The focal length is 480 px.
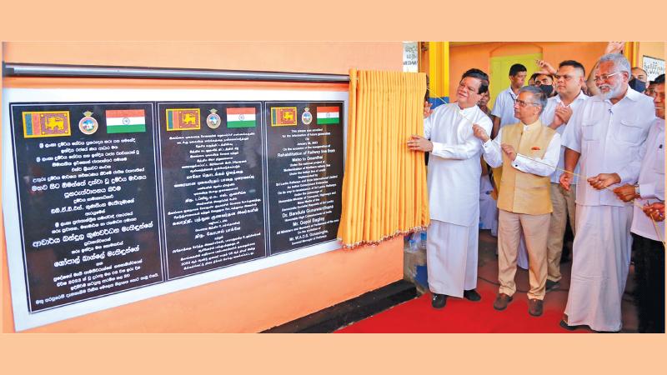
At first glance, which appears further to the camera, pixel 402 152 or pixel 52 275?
pixel 402 152

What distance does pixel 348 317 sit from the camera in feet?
11.4

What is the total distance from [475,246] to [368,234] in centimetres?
105

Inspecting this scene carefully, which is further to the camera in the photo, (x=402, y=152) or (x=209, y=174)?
(x=402, y=152)

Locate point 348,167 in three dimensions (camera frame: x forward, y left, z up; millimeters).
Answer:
(3232, -104, 138)

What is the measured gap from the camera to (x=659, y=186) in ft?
9.58

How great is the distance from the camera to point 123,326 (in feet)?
8.39

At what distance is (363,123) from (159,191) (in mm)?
1386

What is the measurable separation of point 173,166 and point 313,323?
145 centimetres

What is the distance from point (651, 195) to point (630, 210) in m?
0.30

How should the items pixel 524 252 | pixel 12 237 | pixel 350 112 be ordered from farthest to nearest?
pixel 524 252, pixel 350 112, pixel 12 237

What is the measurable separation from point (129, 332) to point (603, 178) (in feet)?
9.97

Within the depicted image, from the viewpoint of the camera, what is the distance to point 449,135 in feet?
12.4

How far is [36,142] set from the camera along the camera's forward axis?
2.20 meters

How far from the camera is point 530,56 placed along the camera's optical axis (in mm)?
8305

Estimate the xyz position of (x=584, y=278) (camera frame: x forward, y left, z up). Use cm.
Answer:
(338, -177, -64)

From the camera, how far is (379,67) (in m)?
3.47

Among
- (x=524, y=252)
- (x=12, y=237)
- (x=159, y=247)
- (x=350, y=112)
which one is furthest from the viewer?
(x=524, y=252)

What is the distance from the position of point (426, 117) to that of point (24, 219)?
9.48 ft

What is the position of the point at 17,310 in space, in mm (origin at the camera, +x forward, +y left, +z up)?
(2250, 1481, -577)

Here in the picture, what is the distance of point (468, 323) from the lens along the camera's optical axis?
3.57 m

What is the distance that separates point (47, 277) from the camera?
2.30 metres

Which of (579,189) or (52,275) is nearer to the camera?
(52,275)
